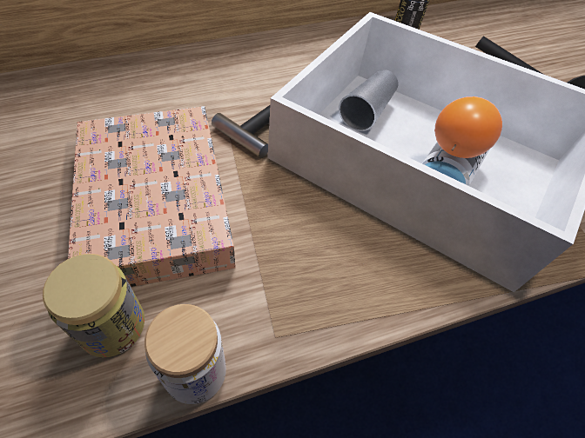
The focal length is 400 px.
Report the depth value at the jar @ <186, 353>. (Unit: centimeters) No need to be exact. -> 35 centimetres.
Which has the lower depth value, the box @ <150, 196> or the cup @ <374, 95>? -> The box.
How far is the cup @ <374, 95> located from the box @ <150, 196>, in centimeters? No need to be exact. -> 39 centimetres.
